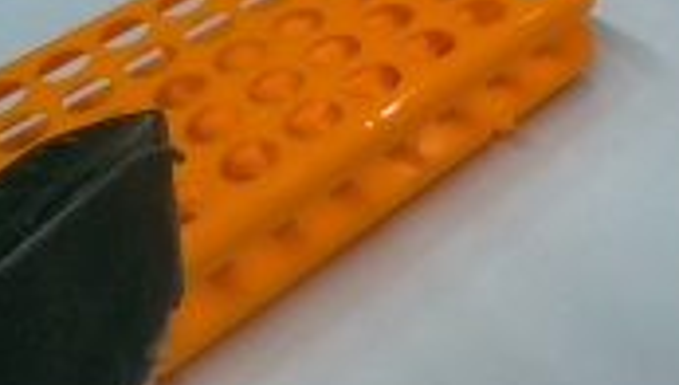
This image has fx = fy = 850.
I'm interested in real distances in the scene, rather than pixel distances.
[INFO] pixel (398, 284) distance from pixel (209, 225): 0.06 meters
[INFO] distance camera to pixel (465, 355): 0.25 meters
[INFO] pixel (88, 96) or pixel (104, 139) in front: pixel (104, 139)
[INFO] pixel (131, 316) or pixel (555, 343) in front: pixel (131, 316)
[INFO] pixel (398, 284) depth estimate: 0.27 meters
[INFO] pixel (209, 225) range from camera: 0.24 meters
